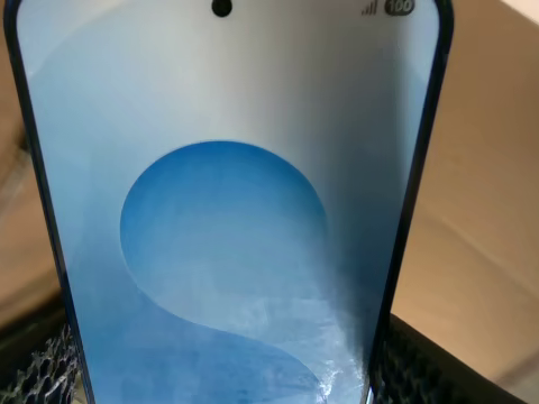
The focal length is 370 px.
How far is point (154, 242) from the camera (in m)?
0.08
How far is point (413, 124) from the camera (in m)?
0.07
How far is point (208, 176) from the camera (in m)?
0.07
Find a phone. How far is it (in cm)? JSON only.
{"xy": [228, 116], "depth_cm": 7.0}
